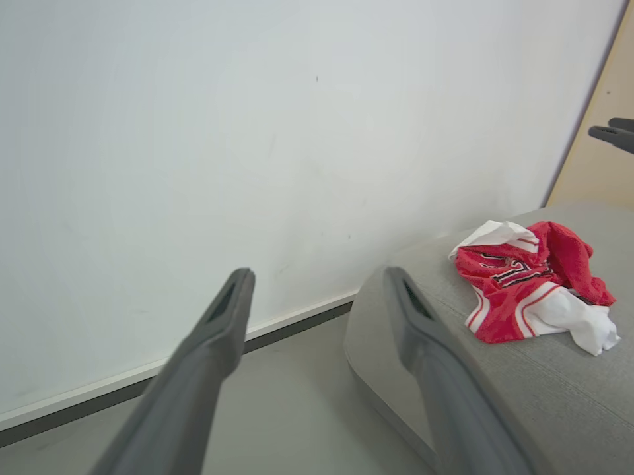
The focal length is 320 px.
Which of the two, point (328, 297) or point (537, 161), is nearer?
point (328, 297)

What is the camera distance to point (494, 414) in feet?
0.19

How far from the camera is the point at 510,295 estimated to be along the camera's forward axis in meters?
0.41

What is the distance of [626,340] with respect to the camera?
392mm

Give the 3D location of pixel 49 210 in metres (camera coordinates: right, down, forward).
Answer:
(-0.365, -0.037, 0.424)

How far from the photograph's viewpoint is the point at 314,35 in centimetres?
55.5

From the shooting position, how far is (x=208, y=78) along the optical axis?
0.48 m

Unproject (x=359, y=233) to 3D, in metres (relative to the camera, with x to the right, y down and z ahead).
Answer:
(0.111, -0.009, 0.838)

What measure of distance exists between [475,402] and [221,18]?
55.6 centimetres

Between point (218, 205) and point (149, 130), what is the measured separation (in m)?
0.16

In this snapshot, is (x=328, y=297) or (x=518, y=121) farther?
(x=518, y=121)

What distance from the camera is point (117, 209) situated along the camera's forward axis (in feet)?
1.56

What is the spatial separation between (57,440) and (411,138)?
37.66 inches

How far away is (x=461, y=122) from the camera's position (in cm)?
89.8

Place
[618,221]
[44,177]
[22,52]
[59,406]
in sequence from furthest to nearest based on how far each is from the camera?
1. [618,221]
2. [59,406]
3. [44,177]
4. [22,52]

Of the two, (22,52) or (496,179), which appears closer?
(22,52)

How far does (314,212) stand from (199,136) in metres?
0.29

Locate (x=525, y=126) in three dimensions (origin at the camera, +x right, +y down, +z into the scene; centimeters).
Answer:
(72.4, -38.4, 112.5)

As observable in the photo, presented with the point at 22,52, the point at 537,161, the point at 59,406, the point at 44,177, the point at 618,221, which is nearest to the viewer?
the point at 22,52

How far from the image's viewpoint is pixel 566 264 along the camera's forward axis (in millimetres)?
446

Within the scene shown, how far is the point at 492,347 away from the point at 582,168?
4.329ft

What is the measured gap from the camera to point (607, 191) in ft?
4.12

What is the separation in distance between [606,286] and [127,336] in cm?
80.4
